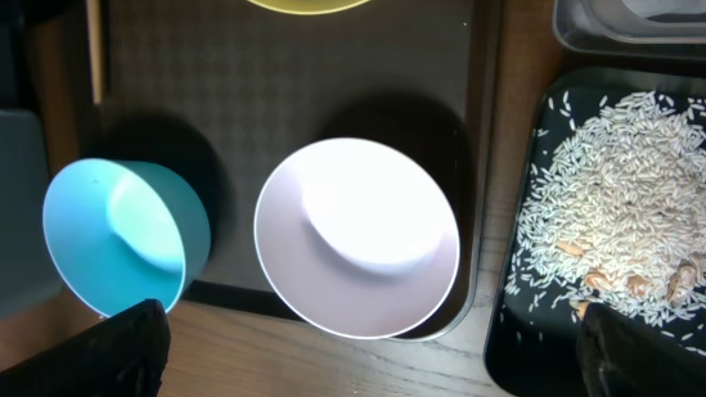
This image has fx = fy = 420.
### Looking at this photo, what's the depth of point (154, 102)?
around 30.6 cm

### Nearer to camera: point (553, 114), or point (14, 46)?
point (553, 114)

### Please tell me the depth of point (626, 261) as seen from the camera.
around 23.5 cm

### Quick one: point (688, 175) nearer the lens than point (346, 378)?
yes

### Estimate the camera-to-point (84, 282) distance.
around 31.8 cm

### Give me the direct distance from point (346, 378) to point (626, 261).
around 21.1 cm

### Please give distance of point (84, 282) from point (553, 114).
around 34.4 cm

